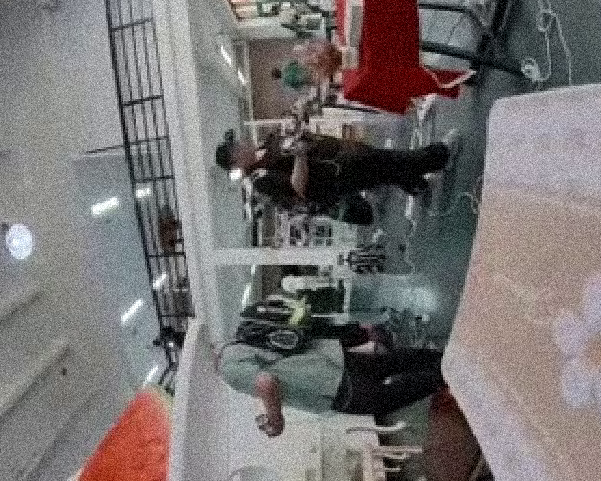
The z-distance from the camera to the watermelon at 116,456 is 0.09 meters.
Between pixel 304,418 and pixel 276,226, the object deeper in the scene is pixel 276,226.
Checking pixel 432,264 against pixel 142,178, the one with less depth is pixel 432,264.
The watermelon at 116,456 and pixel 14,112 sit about 6.64 meters from each other.
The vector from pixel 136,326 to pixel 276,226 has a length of 3.75 meters.
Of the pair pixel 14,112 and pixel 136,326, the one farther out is pixel 136,326.
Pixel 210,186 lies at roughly 4.83 meters from the camera.
